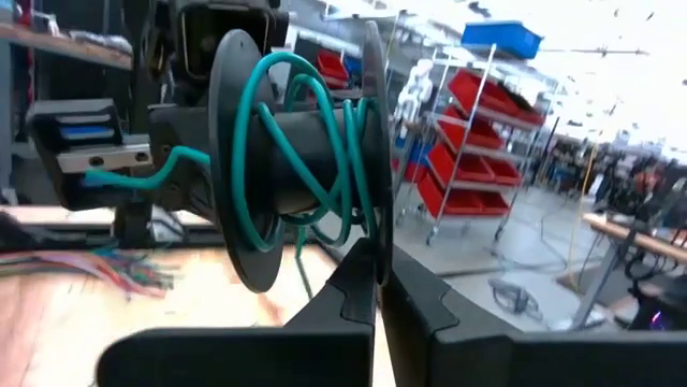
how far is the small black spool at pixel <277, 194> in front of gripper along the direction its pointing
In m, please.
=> 0.013 m
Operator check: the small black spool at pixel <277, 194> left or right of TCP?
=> left
